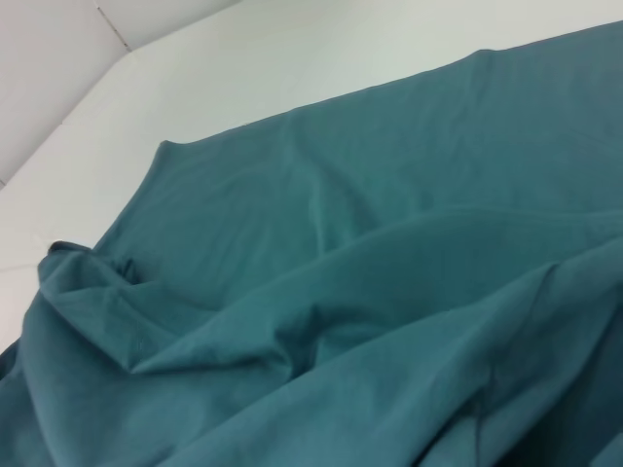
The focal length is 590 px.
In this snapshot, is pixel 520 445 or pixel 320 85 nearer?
pixel 520 445

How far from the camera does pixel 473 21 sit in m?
0.552

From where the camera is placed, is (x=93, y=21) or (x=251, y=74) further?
(x=93, y=21)

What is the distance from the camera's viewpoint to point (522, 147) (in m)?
0.392

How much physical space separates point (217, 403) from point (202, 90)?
545mm

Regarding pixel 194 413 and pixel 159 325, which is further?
pixel 159 325

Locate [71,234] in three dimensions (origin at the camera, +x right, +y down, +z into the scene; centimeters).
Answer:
(-27.7, -0.1, 67.1)

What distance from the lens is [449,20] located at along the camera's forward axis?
0.578 meters

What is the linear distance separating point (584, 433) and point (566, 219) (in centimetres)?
12.5

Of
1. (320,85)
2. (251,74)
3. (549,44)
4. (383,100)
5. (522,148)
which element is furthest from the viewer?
(251,74)

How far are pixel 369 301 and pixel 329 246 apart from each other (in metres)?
0.075

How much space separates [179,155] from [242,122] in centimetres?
8.4

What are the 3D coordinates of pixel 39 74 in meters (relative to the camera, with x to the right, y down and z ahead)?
(-0.485, -0.282, 1.040)

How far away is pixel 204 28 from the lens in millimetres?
1016

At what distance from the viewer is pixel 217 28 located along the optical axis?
0.977m

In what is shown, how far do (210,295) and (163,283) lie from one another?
65 millimetres

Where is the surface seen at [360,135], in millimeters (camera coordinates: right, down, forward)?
(37, -86, 508)

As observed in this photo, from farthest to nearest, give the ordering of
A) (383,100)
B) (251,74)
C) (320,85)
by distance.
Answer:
(251,74), (320,85), (383,100)

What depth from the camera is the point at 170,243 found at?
535 mm

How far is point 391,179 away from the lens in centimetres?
43.8

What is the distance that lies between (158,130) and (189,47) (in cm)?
27.3

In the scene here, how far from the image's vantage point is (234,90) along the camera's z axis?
0.738 metres

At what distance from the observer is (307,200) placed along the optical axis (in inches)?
18.76
